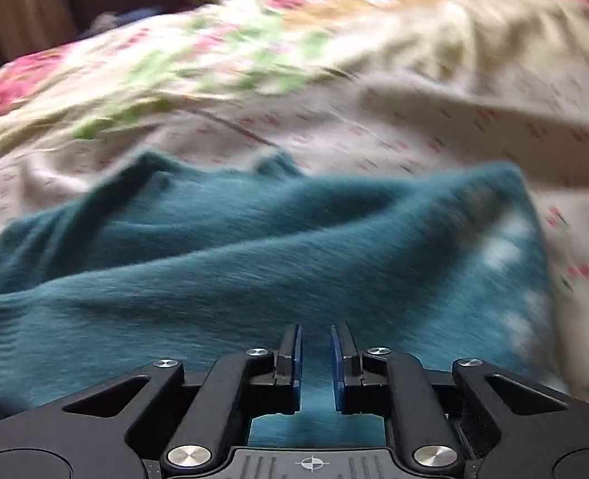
[request] Where along the depth axis is pixel <549, 411>, counting from the camera (millimeters)?
[reply] about 66 millimeters
[request] How far does the camera sit from pixel <59, 183> (millimeters)?
[reply] about 380 millimeters
[request] Distance of pixel <481, 175> from the lens (millimeters)?
[reply] about 217 millimeters
